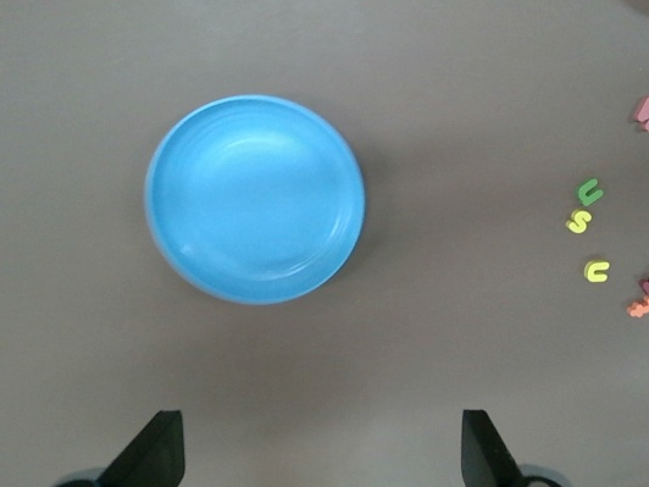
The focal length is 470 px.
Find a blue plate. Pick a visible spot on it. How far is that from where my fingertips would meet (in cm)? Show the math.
Where the fingertips would meet: pixel (324, 421), depth ≈ 16.4 cm
Blue plate: pixel (254, 188), depth ≈ 45.0 cm
Forward = object depth - fingertip depth = 45.0 - 16.4 = 28.6 cm
Right of the fingertips ≈ -8.4 cm
Down from the fingertips ≈ -11.3 cm
Distance = √(forward² + right² + down²) = √(28.6² + (-8.4)² + (-11.3)²) = 31.9 cm
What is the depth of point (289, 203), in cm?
45.8
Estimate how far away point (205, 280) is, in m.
0.460
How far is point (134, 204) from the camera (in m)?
0.448
